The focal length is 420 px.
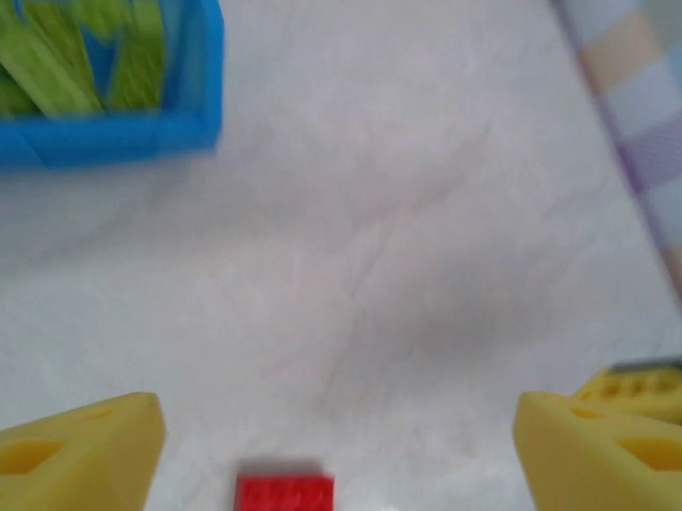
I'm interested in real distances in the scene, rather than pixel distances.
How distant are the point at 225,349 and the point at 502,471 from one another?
268mm

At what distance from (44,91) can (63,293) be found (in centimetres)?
13.2

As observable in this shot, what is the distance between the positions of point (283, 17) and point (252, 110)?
0.120 meters

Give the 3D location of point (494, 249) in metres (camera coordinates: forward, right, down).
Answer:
(0.442, 0.170, -0.008)

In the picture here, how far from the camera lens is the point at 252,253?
0.327m

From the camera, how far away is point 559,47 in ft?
2.056

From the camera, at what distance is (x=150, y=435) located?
0.088 metres

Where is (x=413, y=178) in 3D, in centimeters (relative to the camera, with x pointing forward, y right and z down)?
(42.2, 8.0, -7.9)

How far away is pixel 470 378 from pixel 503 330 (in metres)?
0.067

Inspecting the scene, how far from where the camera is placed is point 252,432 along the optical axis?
0.289 meters

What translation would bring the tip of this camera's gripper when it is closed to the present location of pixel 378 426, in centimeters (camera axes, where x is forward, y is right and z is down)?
(23.8, 3.4, 9.9)

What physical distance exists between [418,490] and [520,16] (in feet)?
2.087

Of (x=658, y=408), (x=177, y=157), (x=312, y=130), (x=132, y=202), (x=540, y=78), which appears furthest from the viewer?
(x=540, y=78)

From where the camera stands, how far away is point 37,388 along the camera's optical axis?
24.6 centimetres

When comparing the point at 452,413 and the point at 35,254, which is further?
the point at 452,413

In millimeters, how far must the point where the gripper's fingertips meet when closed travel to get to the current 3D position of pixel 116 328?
231

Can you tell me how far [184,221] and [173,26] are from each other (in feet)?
0.479

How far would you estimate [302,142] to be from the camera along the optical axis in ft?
1.236

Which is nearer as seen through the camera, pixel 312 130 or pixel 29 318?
pixel 29 318

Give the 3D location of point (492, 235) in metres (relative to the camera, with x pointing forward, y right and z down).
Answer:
(0.447, 0.169, -0.023)

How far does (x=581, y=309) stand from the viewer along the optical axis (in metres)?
0.475

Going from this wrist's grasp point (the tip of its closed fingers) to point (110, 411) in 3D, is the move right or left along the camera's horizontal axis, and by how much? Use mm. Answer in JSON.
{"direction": "left", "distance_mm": 44}

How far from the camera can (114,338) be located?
0.270 meters

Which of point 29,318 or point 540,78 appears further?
point 540,78

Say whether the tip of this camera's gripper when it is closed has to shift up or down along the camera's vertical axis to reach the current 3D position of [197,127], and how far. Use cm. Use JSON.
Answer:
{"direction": "up", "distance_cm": 12.1}

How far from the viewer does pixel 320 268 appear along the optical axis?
34.8 centimetres

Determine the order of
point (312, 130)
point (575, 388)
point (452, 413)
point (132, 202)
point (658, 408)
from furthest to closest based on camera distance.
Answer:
point (575, 388), point (312, 130), point (452, 413), point (132, 202), point (658, 408)
